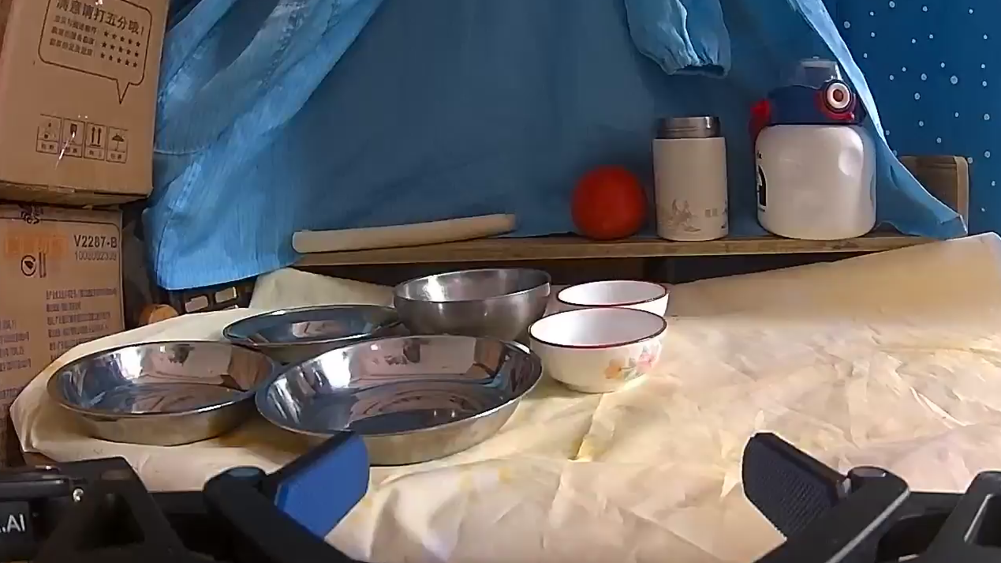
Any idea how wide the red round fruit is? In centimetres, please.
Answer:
7.1
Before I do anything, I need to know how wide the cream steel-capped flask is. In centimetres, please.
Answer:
6.4
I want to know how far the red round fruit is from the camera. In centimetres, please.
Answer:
51.8
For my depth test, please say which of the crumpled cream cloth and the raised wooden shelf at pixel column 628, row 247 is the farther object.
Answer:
raised wooden shelf
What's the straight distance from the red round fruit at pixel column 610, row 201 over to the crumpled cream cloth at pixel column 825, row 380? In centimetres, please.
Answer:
26.0
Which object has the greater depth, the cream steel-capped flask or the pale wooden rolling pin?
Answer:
pale wooden rolling pin
